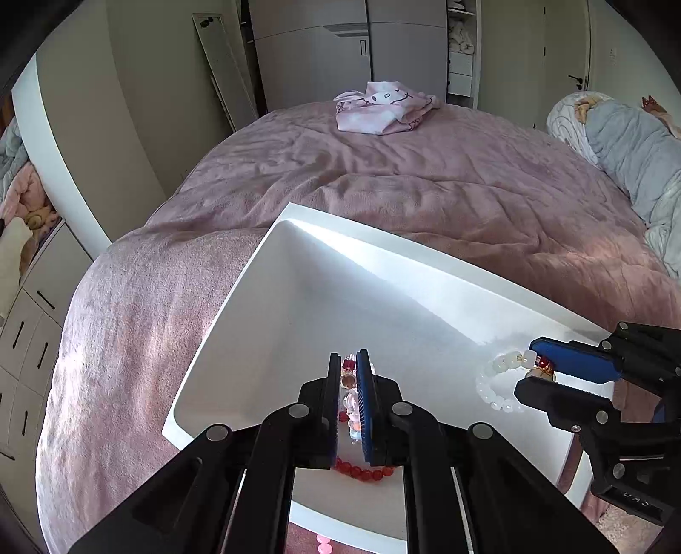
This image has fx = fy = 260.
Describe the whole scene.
A white tray sits on a bed with a fuzzy pink cover, with beaded bracelets in and around it. Black gripper jaws reach in from the bottom, and another gripper at the right holds a pale beaded bracelet. Behind the bed are a grey wardrobe and a door, with bundled bedding at the right and white drawers at the left.
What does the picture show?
Black robot grippers handling beaded bracelets over a white tray on a pink-covered bed in a bedroom.
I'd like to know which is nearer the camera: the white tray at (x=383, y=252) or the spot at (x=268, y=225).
Looks like the white tray at (x=383, y=252).
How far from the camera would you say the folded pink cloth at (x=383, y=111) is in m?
0.575 metres.
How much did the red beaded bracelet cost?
Can't tell from the photo.
